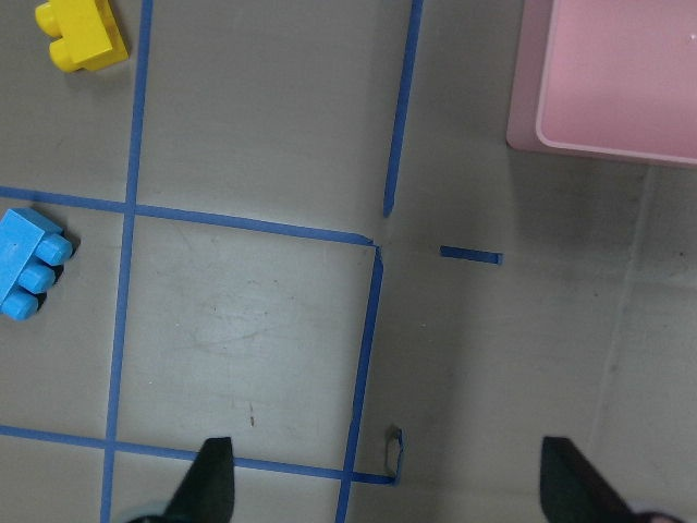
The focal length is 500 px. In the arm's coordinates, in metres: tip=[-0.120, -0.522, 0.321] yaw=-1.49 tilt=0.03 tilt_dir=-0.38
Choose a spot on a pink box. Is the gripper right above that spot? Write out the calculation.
Pink box: at (606, 81)
Going straight down, the gripper lands at: (362, 294)
Gap right in the image ≈ 0.227 m
Gap up in the image ≈ 0.193 m
Image right, in the arm's axes = (cos(yaw), sin(yaw)) = (cos(-1.49), sin(-1.49)) = (0.081, -0.997)
Image up, in the arm's axes = (-sin(yaw), cos(yaw)) = (0.997, 0.081)
Move = gap right × image right + gap up × image up = 0.227 × (0.081, -0.997) + 0.193 × (0.997, 0.081) = (0.211, -0.211) m
Target = tip + move = (-0.120, -0.522) + (0.211, -0.211) = (0.091, -0.733) m
Length of the move = √(0.211² + (-0.211)²) = 0.298 m
Lined up (within 0.02 m)? 0.298 ≥ 0.02, so no
